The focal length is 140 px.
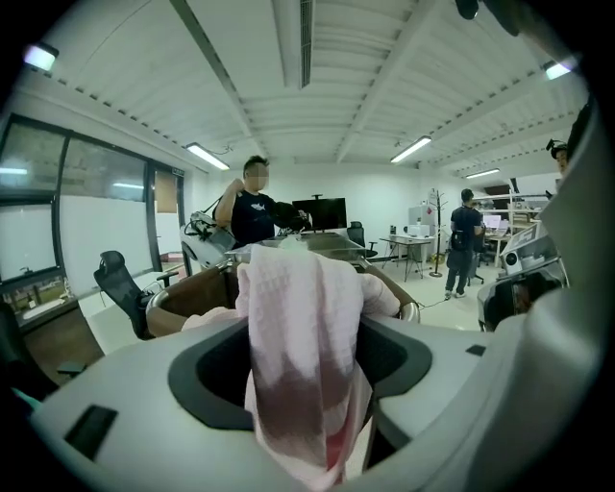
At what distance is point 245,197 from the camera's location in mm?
1026

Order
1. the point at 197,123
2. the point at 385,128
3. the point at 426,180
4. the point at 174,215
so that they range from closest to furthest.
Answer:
the point at 197,123, the point at 385,128, the point at 174,215, the point at 426,180

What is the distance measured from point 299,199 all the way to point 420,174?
4.036m

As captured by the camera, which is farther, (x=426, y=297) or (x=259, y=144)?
(x=259, y=144)

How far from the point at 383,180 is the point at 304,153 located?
94.47 inches

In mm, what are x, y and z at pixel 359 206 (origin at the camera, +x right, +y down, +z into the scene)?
(1550, -1015, 3810)

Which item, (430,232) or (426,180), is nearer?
(430,232)

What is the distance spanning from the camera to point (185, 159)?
92.27 inches

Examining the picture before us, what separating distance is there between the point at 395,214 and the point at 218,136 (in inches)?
189.97

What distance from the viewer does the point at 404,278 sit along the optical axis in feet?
8.964

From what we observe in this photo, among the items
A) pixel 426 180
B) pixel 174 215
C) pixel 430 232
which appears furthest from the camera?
pixel 426 180

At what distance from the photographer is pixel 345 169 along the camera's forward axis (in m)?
3.685

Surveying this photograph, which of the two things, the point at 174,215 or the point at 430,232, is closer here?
the point at 174,215

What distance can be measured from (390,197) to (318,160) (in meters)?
2.335

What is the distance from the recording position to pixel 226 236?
922mm

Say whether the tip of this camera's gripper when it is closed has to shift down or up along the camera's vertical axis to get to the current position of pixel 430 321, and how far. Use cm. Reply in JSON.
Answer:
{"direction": "down", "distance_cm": 94.4}

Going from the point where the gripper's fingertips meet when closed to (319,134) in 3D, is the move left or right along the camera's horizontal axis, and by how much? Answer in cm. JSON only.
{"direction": "right", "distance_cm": 31.1}

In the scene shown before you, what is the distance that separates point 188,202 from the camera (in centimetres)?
283.2

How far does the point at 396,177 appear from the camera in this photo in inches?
146.68

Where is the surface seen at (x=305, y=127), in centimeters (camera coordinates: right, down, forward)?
(2.3, -215.6, 229.2)

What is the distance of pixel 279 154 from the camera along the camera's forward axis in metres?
3.357

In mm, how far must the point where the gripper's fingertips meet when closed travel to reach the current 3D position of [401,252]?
4803

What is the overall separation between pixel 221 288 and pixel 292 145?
3.523 metres

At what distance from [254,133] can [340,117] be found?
1.565 meters

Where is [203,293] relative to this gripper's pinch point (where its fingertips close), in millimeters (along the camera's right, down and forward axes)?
(-247, 68, 185)

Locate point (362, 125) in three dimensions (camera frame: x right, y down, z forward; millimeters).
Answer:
(999, -1996, 1969)

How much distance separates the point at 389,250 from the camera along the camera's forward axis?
157.59 inches
